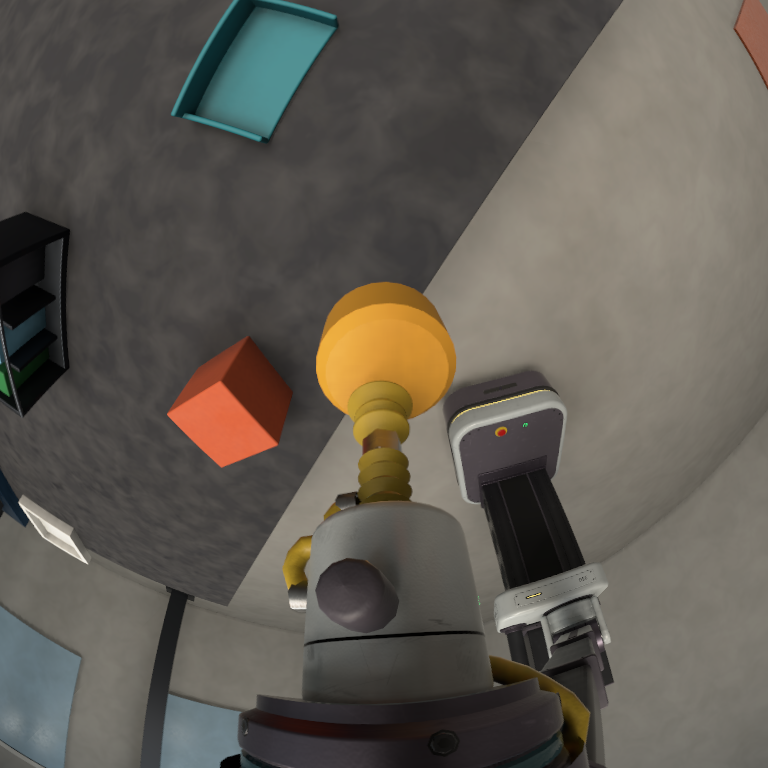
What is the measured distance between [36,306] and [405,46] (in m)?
0.44

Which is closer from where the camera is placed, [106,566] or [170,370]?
[170,370]

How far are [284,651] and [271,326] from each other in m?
5.48

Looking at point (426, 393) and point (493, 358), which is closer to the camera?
point (426, 393)

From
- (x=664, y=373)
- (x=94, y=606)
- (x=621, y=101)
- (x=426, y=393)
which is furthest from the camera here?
(x=94, y=606)

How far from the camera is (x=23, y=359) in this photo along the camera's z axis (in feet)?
0.70

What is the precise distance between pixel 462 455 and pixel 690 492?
10.880 ft

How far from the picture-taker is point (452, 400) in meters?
1.29

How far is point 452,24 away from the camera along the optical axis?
144 mm

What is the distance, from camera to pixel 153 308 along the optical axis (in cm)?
27.8

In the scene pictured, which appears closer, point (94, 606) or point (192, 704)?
point (192, 704)

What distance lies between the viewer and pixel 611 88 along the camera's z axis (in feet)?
2.04

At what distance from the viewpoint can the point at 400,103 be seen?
0.624 ft

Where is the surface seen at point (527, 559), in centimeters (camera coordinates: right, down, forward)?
(52.2, 63.8, 100.4)

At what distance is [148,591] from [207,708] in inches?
74.68

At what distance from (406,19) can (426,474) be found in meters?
1.73

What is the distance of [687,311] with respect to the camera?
1.14m

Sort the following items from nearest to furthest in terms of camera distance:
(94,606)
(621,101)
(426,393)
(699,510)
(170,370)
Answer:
(426,393)
(170,370)
(621,101)
(699,510)
(94,606)

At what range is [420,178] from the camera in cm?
22.8

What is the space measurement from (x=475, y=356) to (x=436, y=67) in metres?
1.15

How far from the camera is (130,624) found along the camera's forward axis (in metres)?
2.71

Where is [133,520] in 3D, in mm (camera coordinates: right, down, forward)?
(-548, 299, 532)

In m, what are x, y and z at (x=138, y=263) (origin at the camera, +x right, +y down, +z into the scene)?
(-0.243, -0.119, 0.248)
